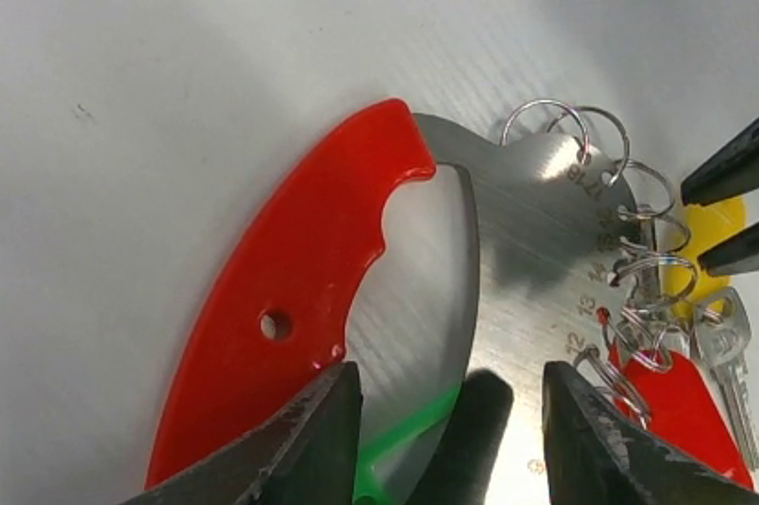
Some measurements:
<question>If the yellow-tagged key at (712, 223) gets towed away from the middle of the image, which side goes first, left or right?</question>
<answer>right</answer>
<question>Rotate the picture so its left edge becomes the top. Is the yellow-tagged key at (712, 223) now below or above the curved red strap at (270, 327)?</question>
<answer>below</answer>
